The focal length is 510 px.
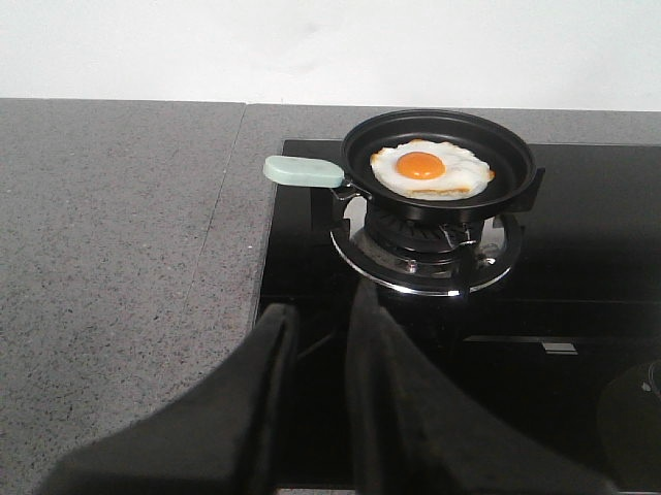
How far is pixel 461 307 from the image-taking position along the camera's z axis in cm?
41.6

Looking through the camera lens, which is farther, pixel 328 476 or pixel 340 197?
pixel 340 197

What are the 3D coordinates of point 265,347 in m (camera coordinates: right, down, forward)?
(-0.013, 0.023, 0.098)

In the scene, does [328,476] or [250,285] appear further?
[250,285]

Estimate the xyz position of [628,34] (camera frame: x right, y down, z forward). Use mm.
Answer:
(362, -234, 626)

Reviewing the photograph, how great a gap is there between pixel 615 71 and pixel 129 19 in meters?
0.608

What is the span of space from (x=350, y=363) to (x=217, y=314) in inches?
12.26

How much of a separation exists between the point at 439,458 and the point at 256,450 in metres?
0.026

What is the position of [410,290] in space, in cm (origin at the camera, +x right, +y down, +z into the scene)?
(6.6, 5.3, 42.3)

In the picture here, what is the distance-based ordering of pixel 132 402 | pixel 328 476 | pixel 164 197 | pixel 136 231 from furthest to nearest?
pixel 164 197
pixel 136 231
pixel 132 402
pixel 328 476

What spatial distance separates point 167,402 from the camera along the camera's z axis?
1.155 ft

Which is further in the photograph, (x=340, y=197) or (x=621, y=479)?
(x=340, y=197)

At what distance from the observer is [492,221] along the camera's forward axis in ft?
1.605

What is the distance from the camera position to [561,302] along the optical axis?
0.421m

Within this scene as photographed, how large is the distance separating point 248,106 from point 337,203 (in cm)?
29.3

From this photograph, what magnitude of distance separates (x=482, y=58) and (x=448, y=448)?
0.653 metres

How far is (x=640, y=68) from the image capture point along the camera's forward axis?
651mm

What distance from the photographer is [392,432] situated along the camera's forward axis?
0.260ft

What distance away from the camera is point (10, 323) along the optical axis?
0.401m

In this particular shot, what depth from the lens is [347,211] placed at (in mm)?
491

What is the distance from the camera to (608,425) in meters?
0.340

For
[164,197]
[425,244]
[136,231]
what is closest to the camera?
[425,244]

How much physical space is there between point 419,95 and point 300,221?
28.9 cm
